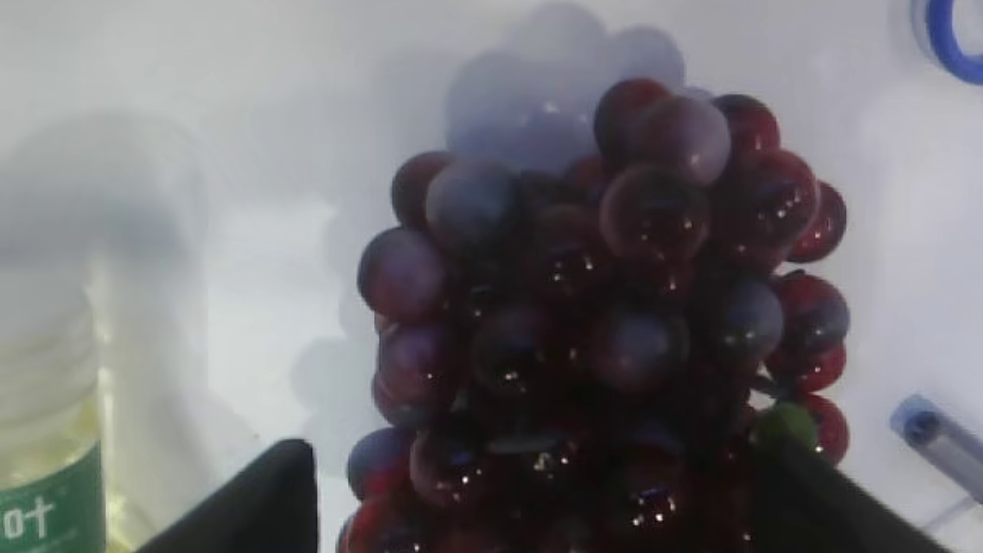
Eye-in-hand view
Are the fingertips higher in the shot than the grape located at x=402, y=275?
no
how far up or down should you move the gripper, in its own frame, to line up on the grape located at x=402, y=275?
up 21 millimeters
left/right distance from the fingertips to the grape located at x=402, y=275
left 25 millimeters
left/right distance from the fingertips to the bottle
left 91 millimeters
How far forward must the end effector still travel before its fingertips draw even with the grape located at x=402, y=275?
39 millimeters
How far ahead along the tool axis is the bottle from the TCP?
27 millimeters
